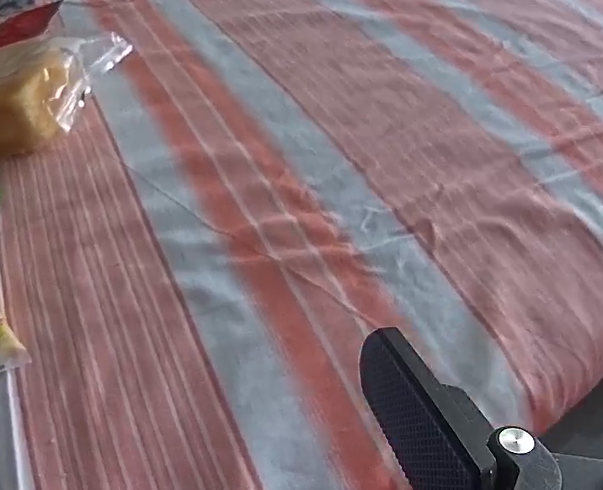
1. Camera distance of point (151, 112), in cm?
About 30.9 cm
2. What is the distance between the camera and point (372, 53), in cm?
About 33.7 cm
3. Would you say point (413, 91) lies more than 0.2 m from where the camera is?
Yep
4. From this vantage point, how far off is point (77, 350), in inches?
About 8.3 in
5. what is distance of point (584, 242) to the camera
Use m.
About 0.235 m
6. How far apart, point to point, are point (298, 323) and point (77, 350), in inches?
About 3.8 in
